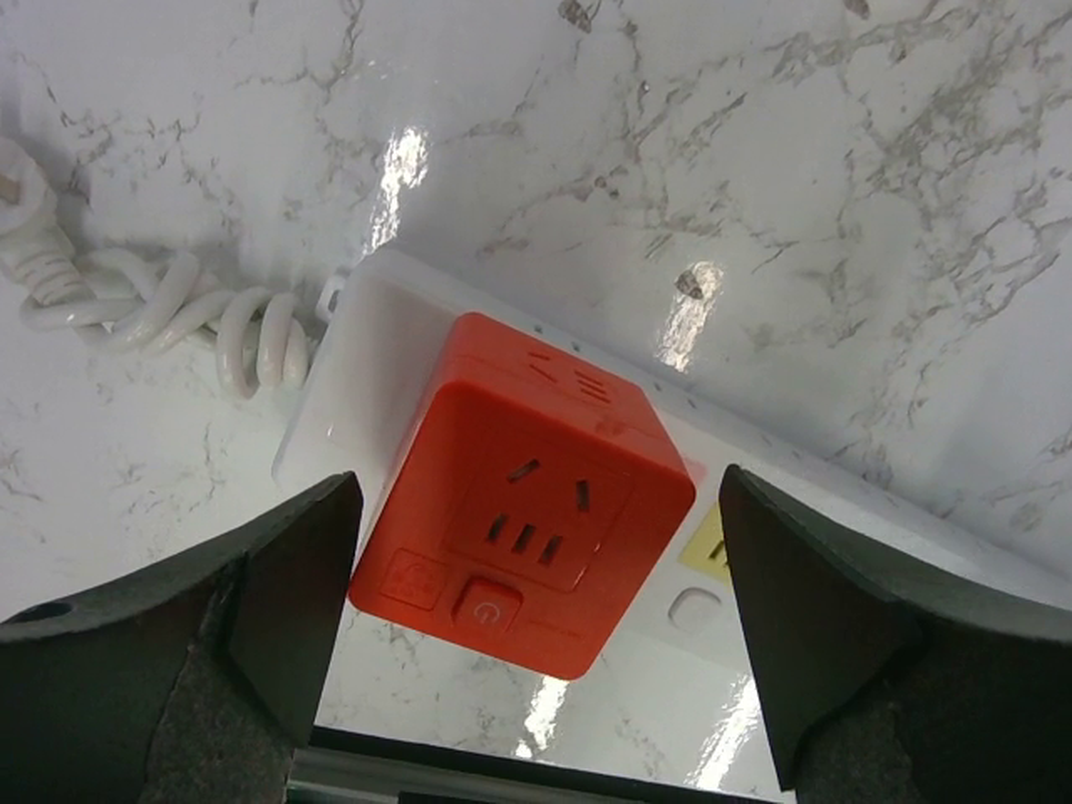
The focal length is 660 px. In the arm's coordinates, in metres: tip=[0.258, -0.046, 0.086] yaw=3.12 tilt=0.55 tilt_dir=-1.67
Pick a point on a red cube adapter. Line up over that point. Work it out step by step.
Red cube adapter: pixel (541, 494)
Where the gripper would land: (538, 486)
Offset right in the picture ≈ 0.000 m
Offset up in the picture ≈ 0.005 m
Picture right, in the arm's axes = (cos(yaw), sin(yaw)) = (cos(3.12), sin(3.12)) = (-1.000, 0.022)
Picture up, in the arm's axes = (-sin(yaw), cos(yaw)) = (-0.022, -1.000)
Move = offset right × picture right + offset up × picture up = 0.000 × (-1.000, 0.022) + 0.005 × (-0.022, -1.000) = (0.000, -0.005) m
New position = tip + move = (0.258, -0.046) + (0.000, -0.005) = (0.258, -0.051) m
Length of the move = √(0.000² + (-0.005)²) = 0.005 m
Already lined up (within 0.02 m)? 0.005 < 0.02, so yes
